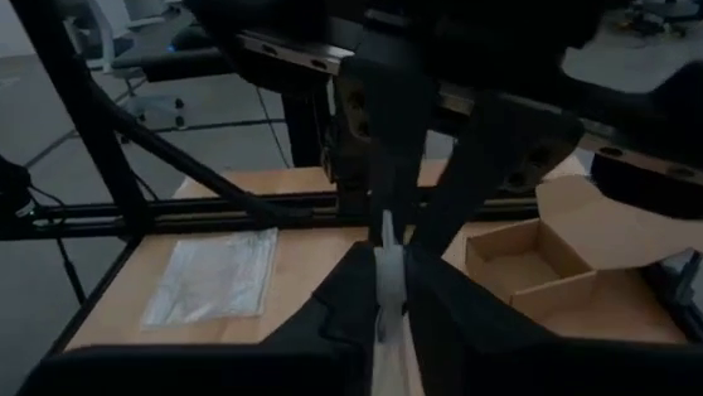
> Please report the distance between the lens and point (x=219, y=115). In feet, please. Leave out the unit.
9.3
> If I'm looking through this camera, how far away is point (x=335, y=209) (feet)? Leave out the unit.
2.1
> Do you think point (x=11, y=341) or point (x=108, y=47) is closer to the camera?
point (x=11, y=341)
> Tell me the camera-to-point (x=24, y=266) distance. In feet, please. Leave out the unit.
5.6
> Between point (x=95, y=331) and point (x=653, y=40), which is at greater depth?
point (x=653, y=40)
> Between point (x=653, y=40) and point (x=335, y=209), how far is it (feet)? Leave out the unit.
11.3
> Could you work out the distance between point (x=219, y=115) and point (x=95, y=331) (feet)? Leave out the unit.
8.2
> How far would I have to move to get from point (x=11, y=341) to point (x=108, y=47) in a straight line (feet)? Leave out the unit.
5.6
